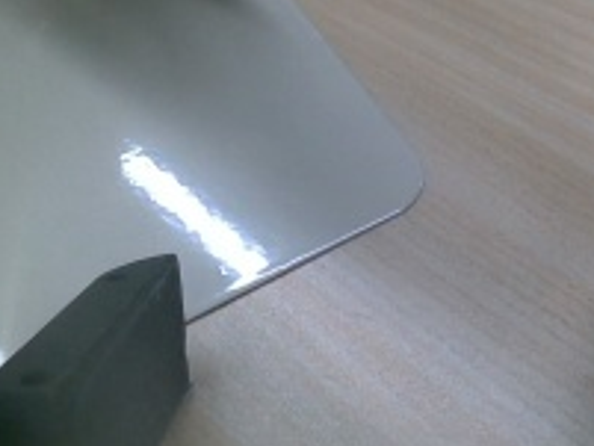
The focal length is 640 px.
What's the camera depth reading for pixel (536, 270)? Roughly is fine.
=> 0.11 m.
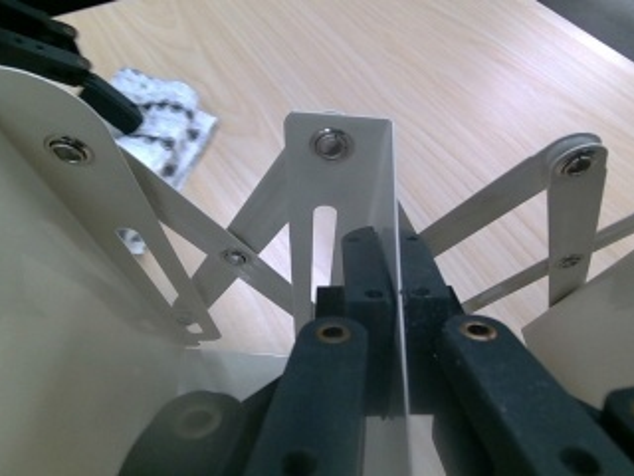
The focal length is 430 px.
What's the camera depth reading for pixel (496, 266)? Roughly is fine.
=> 0.27 m.
